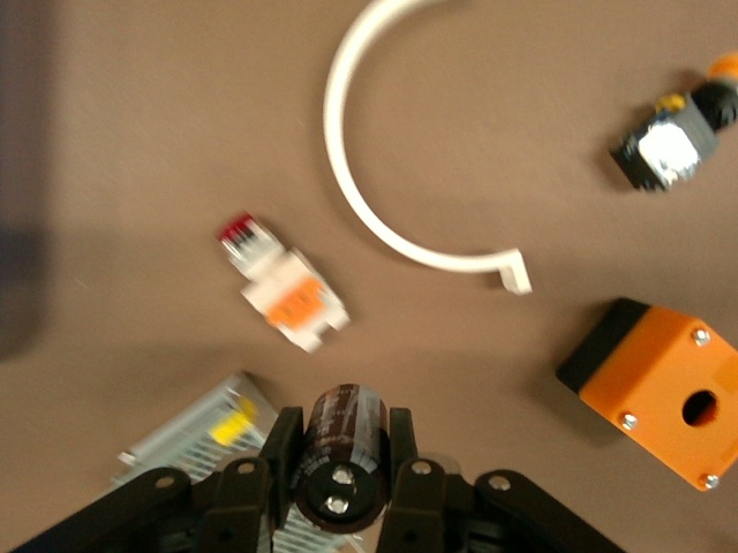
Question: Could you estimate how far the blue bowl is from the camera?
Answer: There isn't a blue bowl in this view.

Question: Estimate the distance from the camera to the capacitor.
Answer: 5.0 in

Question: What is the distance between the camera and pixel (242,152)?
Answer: 10.1 in

